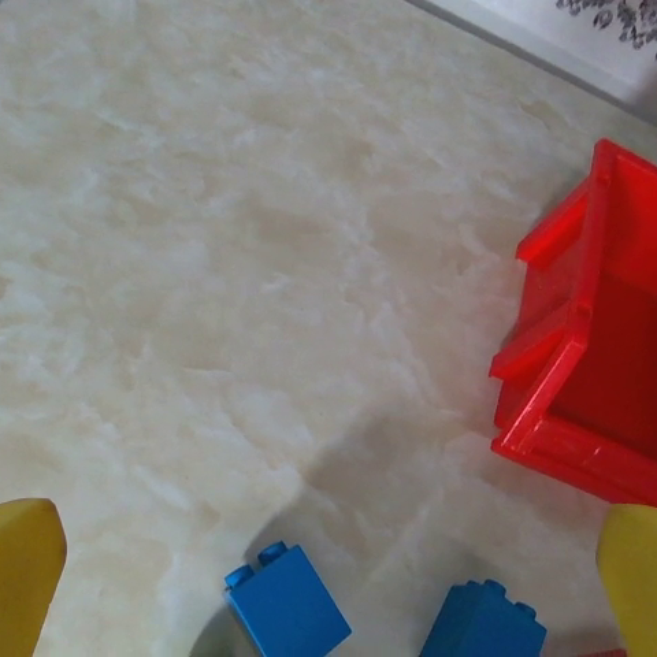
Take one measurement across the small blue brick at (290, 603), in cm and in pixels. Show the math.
Actual size: about 3.2 cm
Edge pixels: (247, 630), (323, 584)
Size in pixels = sqrt((323 - 247)^2 + (630 - 584)^2) = 89 px
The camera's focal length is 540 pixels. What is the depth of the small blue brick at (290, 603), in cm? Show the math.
Depth = focal length * actual size / size in pixels = 540 * 3.2 / 89 = 19.4 cm
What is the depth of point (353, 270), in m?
0.314
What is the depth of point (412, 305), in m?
0.314
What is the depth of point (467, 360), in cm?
30.8
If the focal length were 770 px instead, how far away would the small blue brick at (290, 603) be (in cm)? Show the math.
Depth = focal length * actual size / size in pixels = 770 * 3.2 / 89 = 27.7 cm
